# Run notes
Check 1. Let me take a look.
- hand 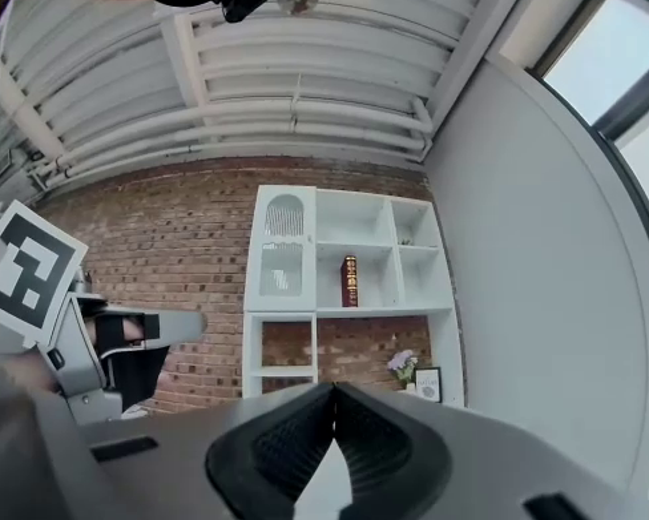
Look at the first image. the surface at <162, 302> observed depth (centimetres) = 102.9
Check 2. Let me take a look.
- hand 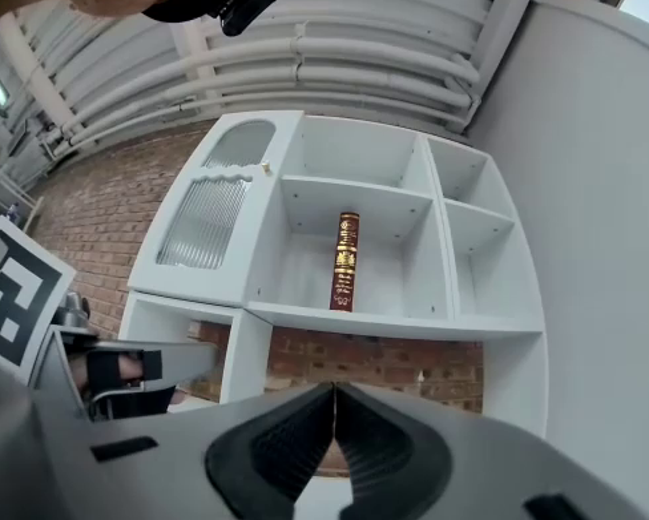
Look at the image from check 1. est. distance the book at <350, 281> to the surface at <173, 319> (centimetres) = 86.3
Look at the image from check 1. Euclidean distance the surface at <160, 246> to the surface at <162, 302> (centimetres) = 39.6
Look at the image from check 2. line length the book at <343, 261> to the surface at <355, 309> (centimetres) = 19.3
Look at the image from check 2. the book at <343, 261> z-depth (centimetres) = 45.6
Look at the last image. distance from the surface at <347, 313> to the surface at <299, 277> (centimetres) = 30.8
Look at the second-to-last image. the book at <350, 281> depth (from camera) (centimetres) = 94.5
